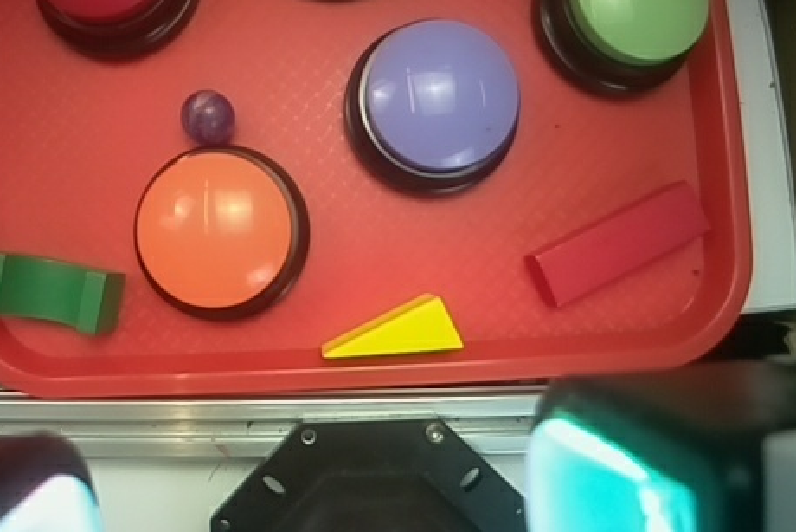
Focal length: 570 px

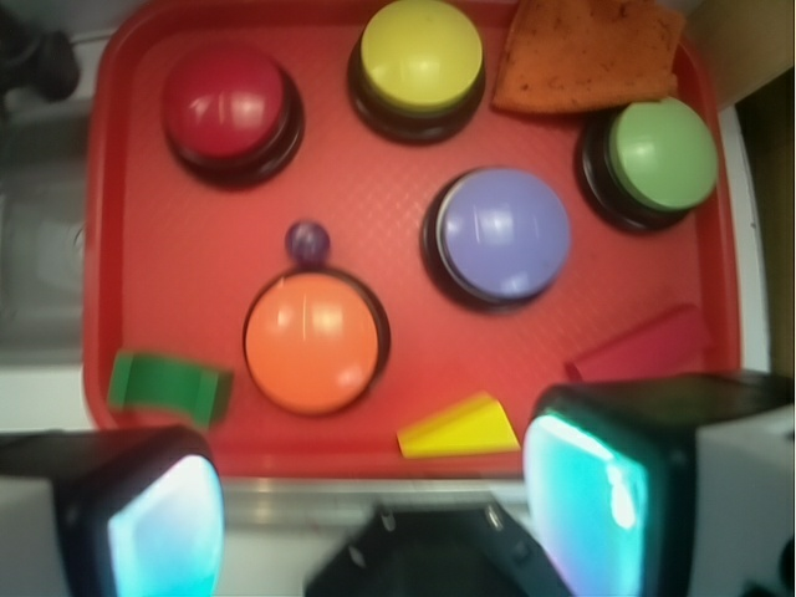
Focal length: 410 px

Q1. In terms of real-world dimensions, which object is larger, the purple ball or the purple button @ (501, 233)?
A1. The purple button.

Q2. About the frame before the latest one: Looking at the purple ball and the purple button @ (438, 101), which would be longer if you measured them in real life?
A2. The purple button.

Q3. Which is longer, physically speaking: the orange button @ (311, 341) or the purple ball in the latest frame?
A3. The orange button.

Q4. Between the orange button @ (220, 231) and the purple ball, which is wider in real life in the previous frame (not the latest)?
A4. The orange button.

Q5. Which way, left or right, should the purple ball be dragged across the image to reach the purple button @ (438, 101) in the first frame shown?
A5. Right.

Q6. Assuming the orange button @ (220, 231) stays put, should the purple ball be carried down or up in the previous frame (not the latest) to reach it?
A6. Down.

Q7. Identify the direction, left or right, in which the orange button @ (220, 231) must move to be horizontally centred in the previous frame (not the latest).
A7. Right.

